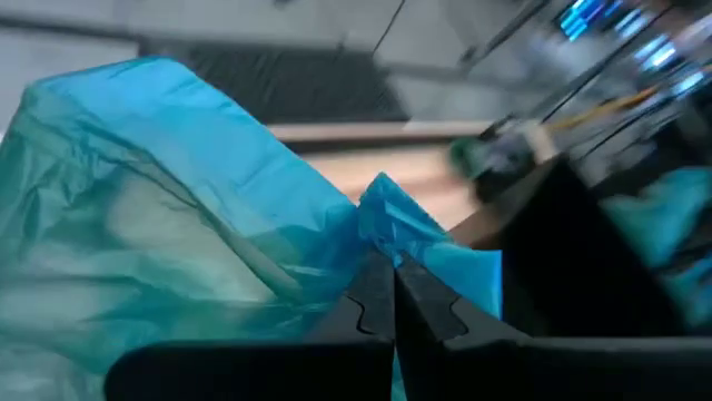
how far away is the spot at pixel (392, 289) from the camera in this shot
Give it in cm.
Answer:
7.8 cm
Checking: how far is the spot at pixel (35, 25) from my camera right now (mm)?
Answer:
1126 mm
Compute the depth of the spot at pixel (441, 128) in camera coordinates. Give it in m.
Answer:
0.649 m
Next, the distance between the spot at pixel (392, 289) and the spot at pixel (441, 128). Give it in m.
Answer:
0.608 m
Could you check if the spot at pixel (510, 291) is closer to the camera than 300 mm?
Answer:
no
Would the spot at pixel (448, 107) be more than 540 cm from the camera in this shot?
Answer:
no
